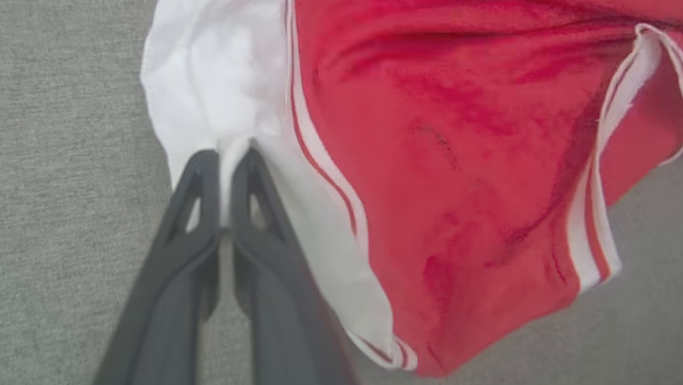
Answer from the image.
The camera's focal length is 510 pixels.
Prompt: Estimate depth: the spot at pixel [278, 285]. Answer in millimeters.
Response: about 72 mm

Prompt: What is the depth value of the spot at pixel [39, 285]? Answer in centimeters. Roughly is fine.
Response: about 16 cm

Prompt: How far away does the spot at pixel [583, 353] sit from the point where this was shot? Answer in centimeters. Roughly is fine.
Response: about 24 cm

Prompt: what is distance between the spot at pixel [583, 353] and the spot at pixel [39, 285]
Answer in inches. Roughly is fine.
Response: about 9 in

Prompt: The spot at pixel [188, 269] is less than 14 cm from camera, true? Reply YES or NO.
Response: YES

